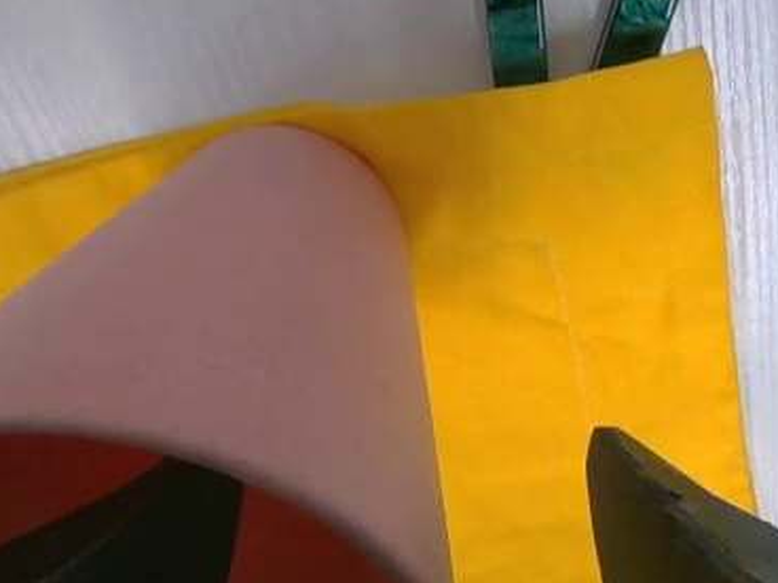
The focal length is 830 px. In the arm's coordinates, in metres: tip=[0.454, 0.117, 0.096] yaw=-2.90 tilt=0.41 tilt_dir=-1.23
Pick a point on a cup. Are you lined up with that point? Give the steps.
Cup: pixel (212, 425)
Spot straight below the gripper: (428, 281)
Gap right in the image ≈ -0.017 m
Gap up in the image ≈ 0.040 m, after correcting for the viewing angle (in raw pixels, the point is below the landing spot)
Image right, in the arm's axes = (cos(yaw), sin(yaw)) = (cos(-2.90), sin(-2.90)) = (-0.971, -0.239)
Image up, in the arm's axes = (-sin(yaw), cos(yaw)) = (0.239, -0.971)
Move = gap right × image right + gap up × image up = -0.017 × (-0.971, -0.239) + 0.040 × (0.239, -0.971) = (0.026, -0.035) m
Target = tip + move = (0.454, 0.117) + (0.026, -0.035) = (0.480, 0.082) m
Distance to move = √(0.026² + (-0.035)²) = 0.044 m
Lined up (within 0.02 m)? 0.044 ≥ 0.02, so no
